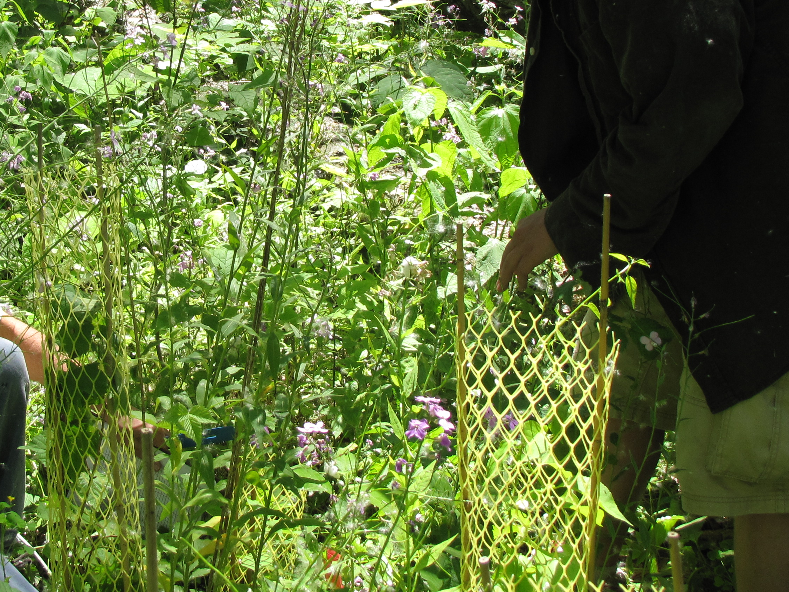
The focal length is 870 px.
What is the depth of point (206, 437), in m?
1.543
